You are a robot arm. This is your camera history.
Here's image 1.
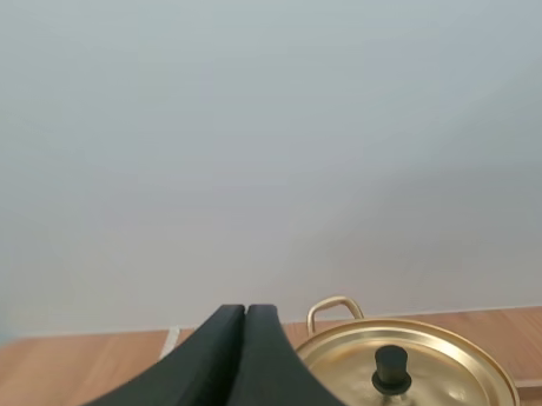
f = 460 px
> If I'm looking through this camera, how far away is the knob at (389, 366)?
30.6 cm
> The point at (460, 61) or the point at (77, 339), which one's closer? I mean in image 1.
The point at (460, 61)
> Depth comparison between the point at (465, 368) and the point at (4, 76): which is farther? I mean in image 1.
The point at (4, 76)
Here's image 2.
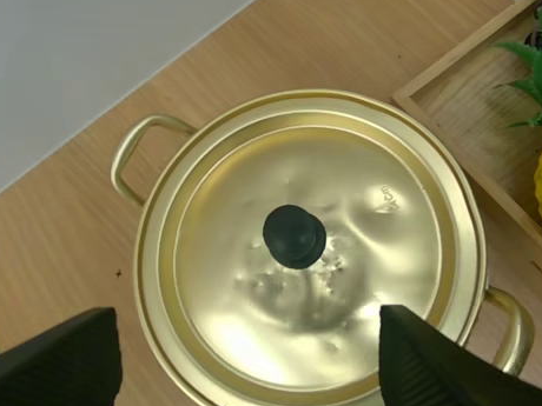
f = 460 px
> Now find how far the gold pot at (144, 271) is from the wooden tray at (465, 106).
22.1 cm
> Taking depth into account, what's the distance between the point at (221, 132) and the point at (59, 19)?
12.9 cm
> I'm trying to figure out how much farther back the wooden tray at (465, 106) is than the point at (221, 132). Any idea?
4.2 cm
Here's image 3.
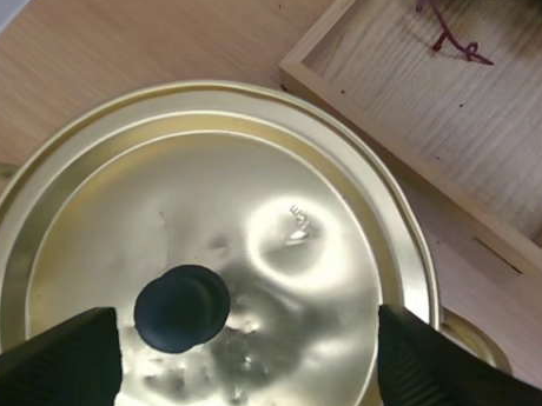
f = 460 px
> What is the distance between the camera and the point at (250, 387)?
15.8 cm
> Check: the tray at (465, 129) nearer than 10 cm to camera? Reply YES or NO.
NO
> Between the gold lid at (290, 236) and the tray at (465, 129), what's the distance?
12.2 cm
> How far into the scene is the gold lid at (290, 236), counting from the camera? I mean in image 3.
16.7 cm
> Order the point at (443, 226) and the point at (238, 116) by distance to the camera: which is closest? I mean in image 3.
The point at (238, 116)
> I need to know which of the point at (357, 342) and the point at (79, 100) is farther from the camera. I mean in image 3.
The point at (79, 100)
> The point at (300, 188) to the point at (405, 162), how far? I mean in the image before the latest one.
5.4 cm
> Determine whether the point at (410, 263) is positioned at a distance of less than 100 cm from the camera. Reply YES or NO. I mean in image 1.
YES
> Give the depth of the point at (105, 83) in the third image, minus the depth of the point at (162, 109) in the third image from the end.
-19.9 cm
